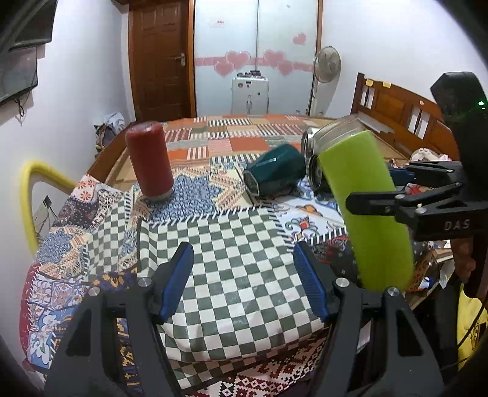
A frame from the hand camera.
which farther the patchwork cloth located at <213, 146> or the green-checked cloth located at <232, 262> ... the patchwork cloth
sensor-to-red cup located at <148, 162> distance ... 9.3 inches
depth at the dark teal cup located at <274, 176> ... 10.6 inches
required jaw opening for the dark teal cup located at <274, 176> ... 4.0 inches
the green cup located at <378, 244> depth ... 4.9 inches
